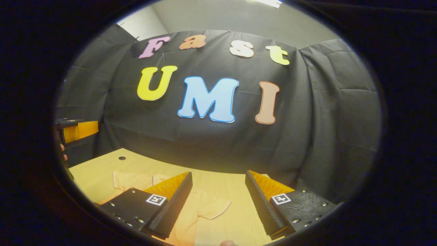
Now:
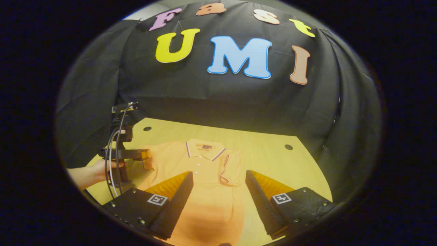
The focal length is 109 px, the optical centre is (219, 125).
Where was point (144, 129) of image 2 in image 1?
[119, 158]
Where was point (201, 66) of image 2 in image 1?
[173, 107]
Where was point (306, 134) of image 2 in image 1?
[277, 171]
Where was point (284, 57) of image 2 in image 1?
[250, 96]
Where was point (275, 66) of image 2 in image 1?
[240, 108]
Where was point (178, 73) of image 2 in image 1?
[153, 112]
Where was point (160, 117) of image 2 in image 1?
[135, 150]
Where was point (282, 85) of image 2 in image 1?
[247, 127]
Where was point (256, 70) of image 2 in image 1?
[221, 115]
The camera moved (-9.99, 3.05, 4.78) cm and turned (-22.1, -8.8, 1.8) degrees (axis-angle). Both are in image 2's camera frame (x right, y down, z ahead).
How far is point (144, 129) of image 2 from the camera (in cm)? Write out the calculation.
Same point in image 1: (119, 158)
Lens distortion: too large to triangulate
Estimated depth ≈ 54.2 cm
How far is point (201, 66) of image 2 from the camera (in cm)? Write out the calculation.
Same point in image 1: (173, 107)
Lens distortion: too large to triangulate
Estimated depth ≈ 51.8 cm
